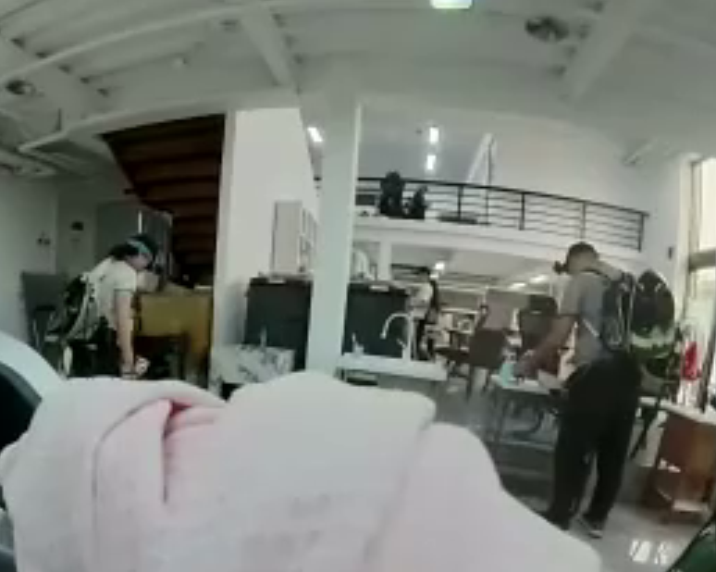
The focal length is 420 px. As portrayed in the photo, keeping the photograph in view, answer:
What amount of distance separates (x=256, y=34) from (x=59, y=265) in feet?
13.024

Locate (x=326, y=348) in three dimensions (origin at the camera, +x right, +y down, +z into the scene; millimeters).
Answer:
(-218, 428, 2939)

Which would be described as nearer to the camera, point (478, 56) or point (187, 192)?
point (478, 56)

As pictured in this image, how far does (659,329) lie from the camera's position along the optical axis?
1.927m

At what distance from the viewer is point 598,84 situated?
9.401ft

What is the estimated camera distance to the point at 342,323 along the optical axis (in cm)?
296.3

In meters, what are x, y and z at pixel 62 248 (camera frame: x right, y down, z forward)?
(-3.642, -0.685, 4.644)

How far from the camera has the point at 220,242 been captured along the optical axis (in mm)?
3305

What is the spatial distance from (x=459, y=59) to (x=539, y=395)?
7.433 feet

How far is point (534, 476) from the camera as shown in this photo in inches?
106.46

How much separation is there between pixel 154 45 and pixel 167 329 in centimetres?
208.0

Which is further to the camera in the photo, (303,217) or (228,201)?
(303,217)

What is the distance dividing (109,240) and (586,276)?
3621mm

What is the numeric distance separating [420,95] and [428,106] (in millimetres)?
108

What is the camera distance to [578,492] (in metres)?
2.103

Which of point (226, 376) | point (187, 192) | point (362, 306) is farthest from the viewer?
point (187, 192)

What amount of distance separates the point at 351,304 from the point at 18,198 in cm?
389.1

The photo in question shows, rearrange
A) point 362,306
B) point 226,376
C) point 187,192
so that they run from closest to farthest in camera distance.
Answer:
point 226,376, point 362,306, point 187,192

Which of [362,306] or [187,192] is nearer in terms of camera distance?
[362,306]

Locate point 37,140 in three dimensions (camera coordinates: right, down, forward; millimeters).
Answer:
(-2831, -1560, 3322)

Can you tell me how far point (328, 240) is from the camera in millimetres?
3003

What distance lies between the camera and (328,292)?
2.976m

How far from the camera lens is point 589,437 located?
81.99 inches
